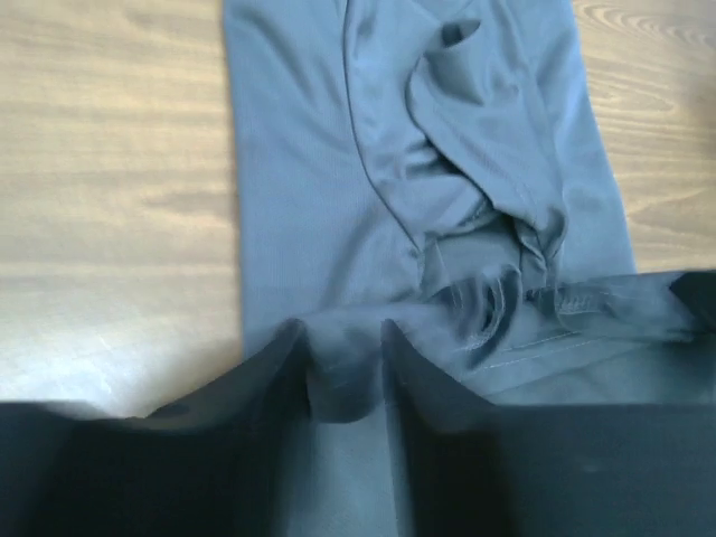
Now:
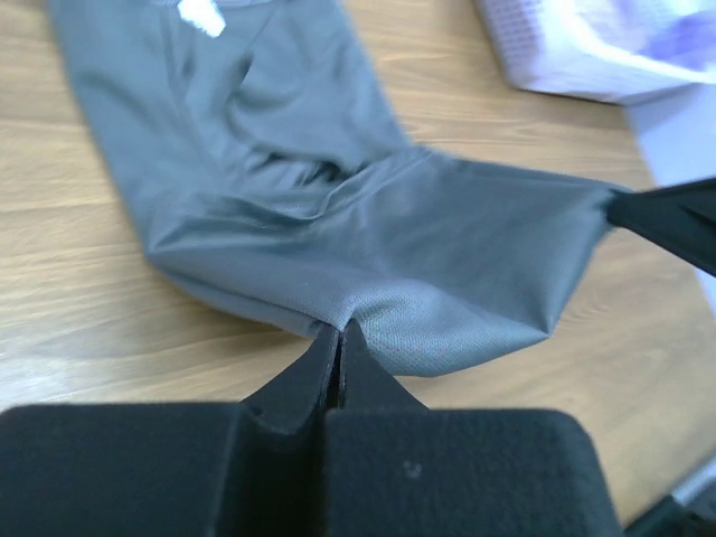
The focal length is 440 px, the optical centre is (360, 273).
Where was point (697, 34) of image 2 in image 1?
out of view
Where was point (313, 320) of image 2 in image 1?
moved
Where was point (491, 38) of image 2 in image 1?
out of view
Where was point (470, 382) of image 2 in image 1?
out of view
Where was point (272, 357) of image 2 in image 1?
out of view
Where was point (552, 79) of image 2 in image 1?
out of view
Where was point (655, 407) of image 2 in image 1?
out of view
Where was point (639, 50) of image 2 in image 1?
out of view
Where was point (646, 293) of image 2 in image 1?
out of view
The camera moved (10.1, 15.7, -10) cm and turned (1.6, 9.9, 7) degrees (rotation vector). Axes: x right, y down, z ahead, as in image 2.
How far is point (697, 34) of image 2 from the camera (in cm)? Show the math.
In image 1: out of view, so can't triangulate
Estimated depth ≈ 59.0 cm
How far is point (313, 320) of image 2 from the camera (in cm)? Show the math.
In image 1: it moved, so can't triangulate
Estimated depth ≈ 15.5 cm
